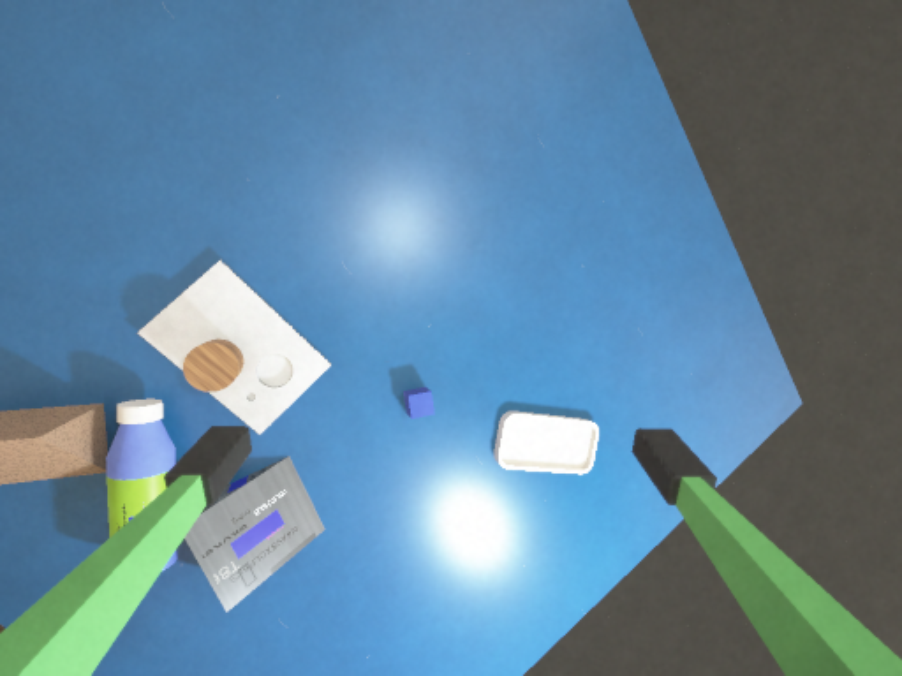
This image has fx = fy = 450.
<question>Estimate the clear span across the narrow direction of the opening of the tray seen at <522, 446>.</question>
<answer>53 mm.</answer>
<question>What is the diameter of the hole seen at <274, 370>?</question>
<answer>31 mm.</answer>
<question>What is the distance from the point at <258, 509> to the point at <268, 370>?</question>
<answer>122 mm.</answer>
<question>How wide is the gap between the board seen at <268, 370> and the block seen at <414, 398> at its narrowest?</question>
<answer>76 mm.</answer>
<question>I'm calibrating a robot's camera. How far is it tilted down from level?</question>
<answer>71°.</answer>
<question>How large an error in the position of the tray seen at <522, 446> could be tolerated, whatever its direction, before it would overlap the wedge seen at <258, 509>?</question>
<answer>186 mm.</answer>
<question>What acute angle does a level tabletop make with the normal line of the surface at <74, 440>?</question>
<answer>0°.</answer>
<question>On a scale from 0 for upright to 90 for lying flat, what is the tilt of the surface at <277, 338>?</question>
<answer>90°.</answer>
